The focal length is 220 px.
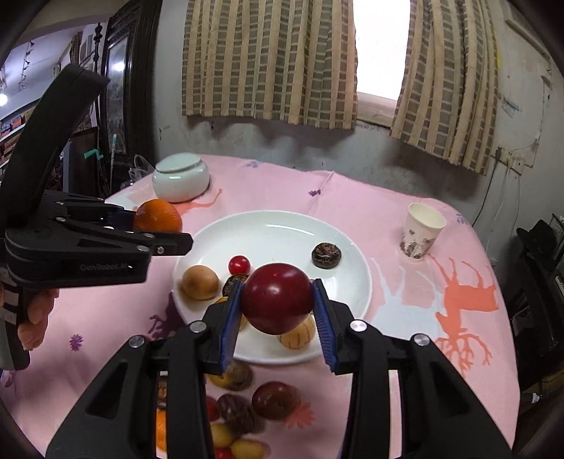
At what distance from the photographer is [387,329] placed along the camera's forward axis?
0.736ft

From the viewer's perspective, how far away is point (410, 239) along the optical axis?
30.5 cm

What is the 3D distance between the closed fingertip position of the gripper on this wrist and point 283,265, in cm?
2.8

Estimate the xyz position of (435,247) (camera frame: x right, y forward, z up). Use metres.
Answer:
(0.306, 0.345, -0.033)

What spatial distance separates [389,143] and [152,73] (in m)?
1.494

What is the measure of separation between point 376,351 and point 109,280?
0.117 meters

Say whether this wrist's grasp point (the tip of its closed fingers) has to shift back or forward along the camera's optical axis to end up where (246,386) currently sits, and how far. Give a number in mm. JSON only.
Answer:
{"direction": "forward", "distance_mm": 43}

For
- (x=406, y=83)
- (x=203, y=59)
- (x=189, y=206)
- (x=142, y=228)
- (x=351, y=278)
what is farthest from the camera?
(x=203, y=59)

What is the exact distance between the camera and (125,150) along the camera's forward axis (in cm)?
113.8

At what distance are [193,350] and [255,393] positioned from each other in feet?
0.457

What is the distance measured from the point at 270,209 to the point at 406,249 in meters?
0.262

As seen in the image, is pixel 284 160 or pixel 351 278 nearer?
pixel 351 278

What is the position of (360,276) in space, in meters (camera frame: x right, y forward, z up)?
(0.107, 0.270, -0.062)

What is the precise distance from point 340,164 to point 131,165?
129.7 centimetres

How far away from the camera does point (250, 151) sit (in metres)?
1.091

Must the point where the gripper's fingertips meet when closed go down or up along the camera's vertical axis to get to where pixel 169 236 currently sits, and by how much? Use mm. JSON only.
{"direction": "up", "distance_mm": 33}

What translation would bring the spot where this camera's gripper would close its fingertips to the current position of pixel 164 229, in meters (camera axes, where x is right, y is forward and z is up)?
(-0.087, 0.018, 0.037)

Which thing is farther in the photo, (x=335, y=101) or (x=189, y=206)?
(x=335, y=101)

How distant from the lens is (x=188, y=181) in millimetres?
423

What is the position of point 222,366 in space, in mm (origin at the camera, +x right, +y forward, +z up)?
(-19, 60, -45)

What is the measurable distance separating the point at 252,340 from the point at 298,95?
799 mm

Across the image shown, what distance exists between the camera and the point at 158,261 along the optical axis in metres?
0.296

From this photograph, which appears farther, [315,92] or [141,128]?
[141,128]

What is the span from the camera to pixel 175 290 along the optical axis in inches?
8.86

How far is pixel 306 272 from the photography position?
302 millimetres

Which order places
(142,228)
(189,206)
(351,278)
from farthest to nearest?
1. (189,206)
2. (351,278)
3. (142,228)

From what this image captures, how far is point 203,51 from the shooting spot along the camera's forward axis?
0.786m
